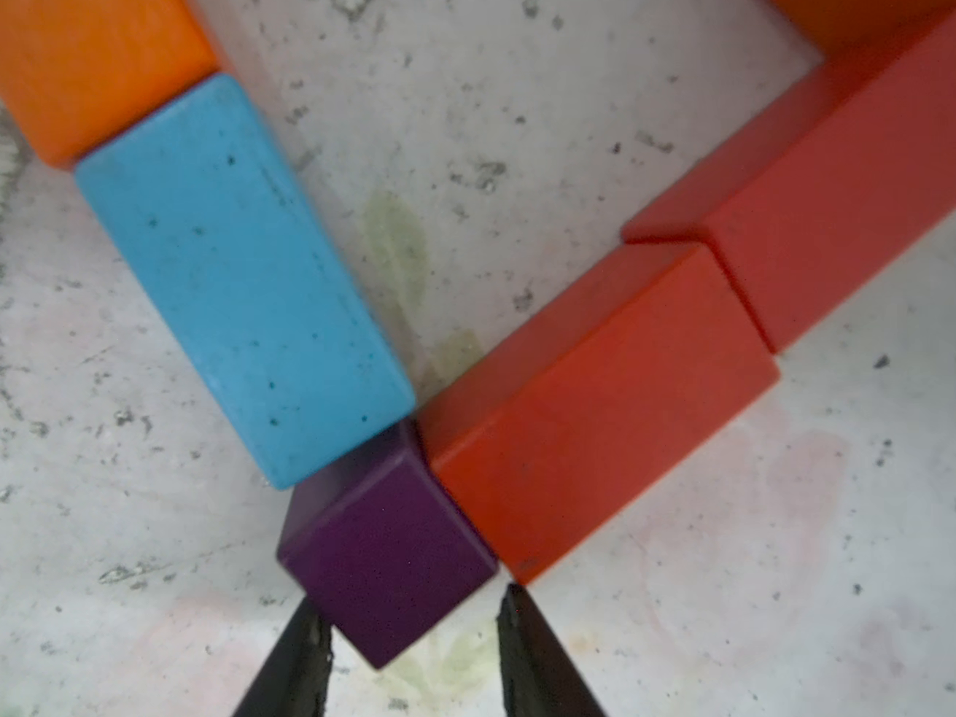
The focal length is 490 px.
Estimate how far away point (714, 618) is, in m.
0.13
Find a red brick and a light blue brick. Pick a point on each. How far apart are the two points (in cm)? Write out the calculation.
Red brick: pixel (603, 402), depth ≈ 8.5 cm
Light blue brick: pixel (239, 270), depth ≈ 7.7 cm
Gap across the image ≈ 6.4 cm
Depth gap = 8.5 - 7.7 = 0.8 cm
Straight-line distance = √(gap across the image² + depth gap²) = √(6.4² + 0.8²) = 6.4 cm
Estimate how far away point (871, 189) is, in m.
0.09
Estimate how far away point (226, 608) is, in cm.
11.6
